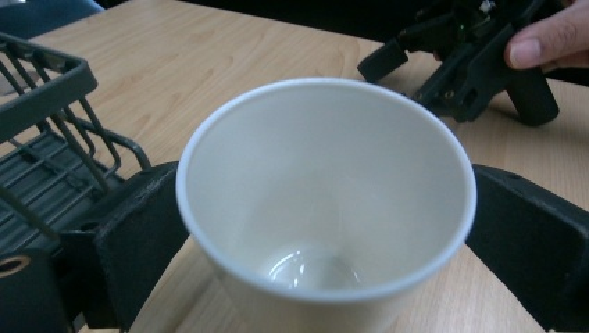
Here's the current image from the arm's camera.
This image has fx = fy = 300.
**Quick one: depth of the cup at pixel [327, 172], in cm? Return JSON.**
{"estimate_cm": 11.3}

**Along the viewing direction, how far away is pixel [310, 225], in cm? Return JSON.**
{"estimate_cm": 13.9}

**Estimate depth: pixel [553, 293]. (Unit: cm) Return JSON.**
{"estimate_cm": 6.7}

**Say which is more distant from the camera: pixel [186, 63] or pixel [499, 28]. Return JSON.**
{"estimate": "pixel [186, 63]"}

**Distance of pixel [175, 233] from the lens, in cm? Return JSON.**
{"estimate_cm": 8.4}

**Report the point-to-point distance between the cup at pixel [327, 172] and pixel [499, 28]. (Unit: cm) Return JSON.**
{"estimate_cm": 14.9}

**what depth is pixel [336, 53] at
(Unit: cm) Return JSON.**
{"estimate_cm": 32.9}

